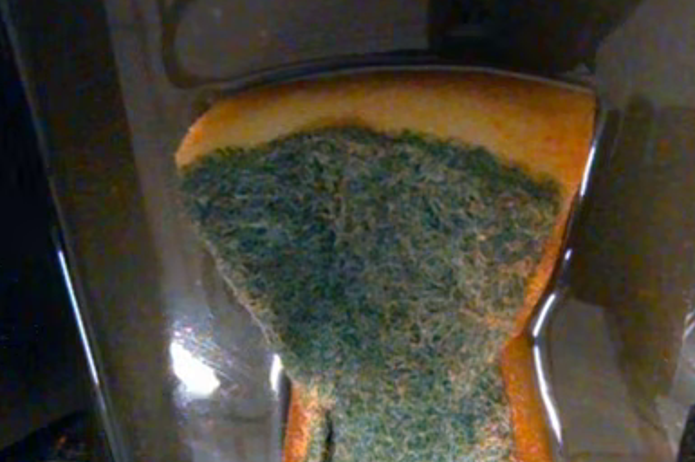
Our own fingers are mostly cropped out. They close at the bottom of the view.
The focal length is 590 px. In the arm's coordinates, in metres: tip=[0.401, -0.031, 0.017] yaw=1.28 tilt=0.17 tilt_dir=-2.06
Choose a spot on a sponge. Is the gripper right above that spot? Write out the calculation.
Sponge: at (376, 305)
Going straight down, the gripper lands at: (387, 439)
Error right in the picture: about -0.002 m
Error up in the picture: about 0.024 m
Picture right, in the arm's axes = (cos(yaw), sin(yaw)) = (cos(1.28), sin(1.28)) = (0.287, 0.958)
Picture up, in the arm's axes = (-sin(yaw), cos(yaw)) = (-0.958, 0.287)
Move = error right * picture right + error up * picture up = -0.002 * (0.287, 0.958) + 0.024 * (-0.958, 0.287) = (-0.024, 0.005) m
New position = tip + move = (0.401, -0.031) + (-0.024, 0.005) = (0.377, -0.026) m
Distance to move = sqrt((-0.024)^2 + 0.005^2) = 0.025 m
Lined up (within 0.02 m)? 0.025 >= 0.02, so no
